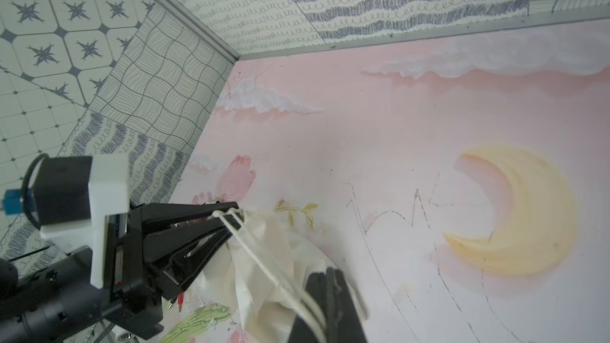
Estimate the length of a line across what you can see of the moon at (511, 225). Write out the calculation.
Physical size ≈ 14.5 cm
Edges: (499, 274), (530, 152)
Size in pixels = √((530 − 499)² + (274 − 152)²) = 126 px
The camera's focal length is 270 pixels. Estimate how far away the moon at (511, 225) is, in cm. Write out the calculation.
Distance = focal length × physical size / size in pixels = 270 × 14.5 / 126 = 31.1 cm
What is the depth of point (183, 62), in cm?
81.8
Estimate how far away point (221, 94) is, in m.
0.85
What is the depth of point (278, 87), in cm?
69.9
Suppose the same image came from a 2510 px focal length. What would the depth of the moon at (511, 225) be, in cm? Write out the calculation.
Distance = focal length × physical size / size in pixels = 2510 × 14.5 / 126 = 288.8 cm
